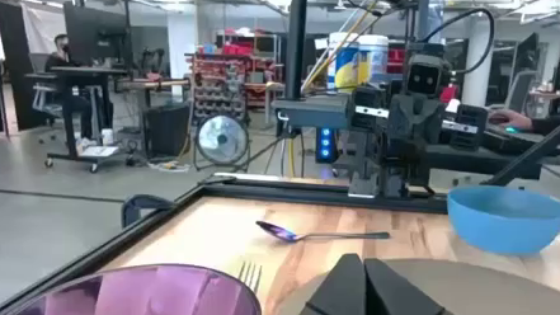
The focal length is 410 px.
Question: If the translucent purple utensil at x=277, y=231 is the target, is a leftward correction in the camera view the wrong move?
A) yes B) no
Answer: B

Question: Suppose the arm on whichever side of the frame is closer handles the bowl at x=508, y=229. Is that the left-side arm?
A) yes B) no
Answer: B

